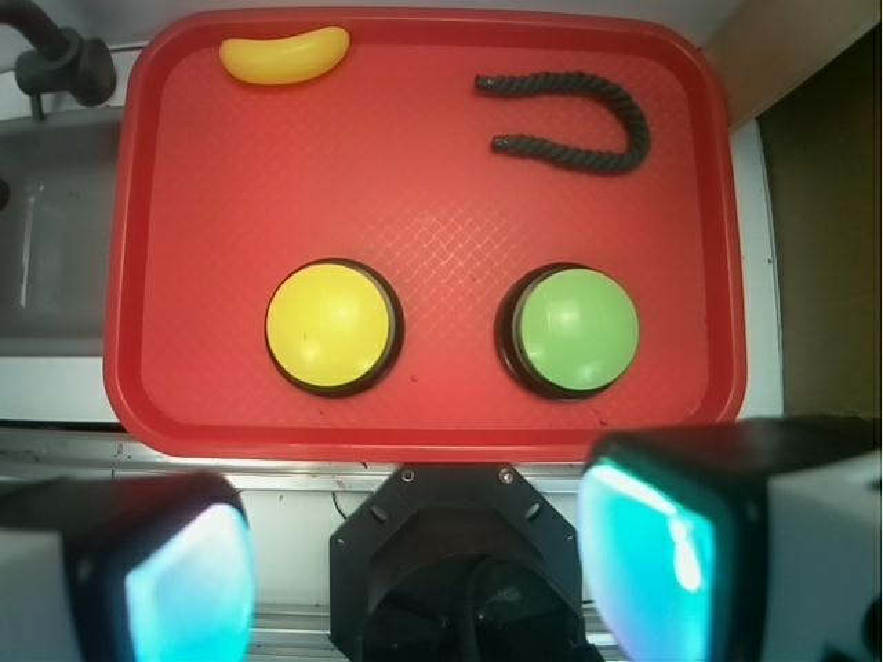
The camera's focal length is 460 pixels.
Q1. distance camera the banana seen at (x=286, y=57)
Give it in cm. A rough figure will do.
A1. About 29 centimetres.

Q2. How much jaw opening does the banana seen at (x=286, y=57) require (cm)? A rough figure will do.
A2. About 3 centimetres.

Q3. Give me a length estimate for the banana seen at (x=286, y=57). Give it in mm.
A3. About 86 millimetres.

